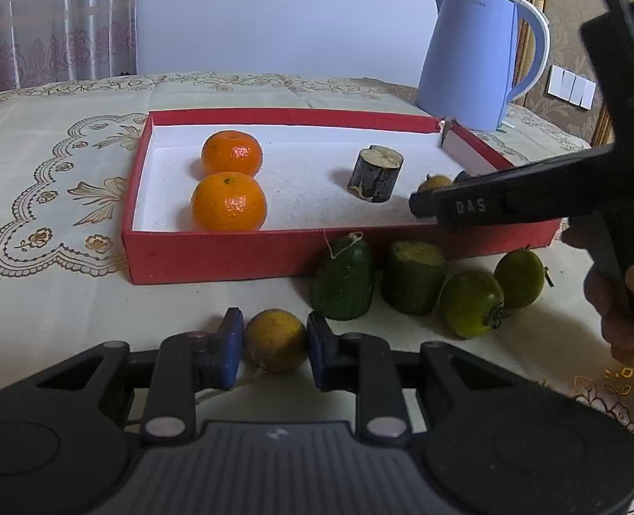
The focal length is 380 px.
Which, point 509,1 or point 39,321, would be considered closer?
point 39,321

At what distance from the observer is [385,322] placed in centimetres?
19.1

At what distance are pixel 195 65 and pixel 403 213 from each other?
113.1 cm

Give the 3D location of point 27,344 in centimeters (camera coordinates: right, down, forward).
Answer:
(-13.2, 4.4, 13.4)

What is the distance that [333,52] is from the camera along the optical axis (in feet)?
3.482

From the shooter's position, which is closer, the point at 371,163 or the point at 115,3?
the point at 371,163

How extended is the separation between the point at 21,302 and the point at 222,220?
0.120 metres

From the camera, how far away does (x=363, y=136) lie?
36.9cm

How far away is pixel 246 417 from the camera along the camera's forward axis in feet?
0.445

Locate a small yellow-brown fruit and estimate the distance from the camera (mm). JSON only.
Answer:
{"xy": [275, 340], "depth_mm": 143}

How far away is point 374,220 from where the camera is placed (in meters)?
0.265

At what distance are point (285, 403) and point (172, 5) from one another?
129.7 cm

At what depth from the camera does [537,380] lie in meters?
0.168

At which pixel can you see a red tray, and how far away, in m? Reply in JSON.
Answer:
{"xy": [207, 256], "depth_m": 0.179}

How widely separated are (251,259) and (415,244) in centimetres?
8.7

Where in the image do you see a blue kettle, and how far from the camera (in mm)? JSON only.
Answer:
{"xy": [473, 64], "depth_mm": 484}

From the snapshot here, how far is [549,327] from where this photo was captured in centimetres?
20.2

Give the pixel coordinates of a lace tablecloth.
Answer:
[9,221]

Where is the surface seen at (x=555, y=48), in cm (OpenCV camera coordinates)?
(71.3, -57.3, 80.5)

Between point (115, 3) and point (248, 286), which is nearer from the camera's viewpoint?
point (248, 286)

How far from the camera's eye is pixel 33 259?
177mm
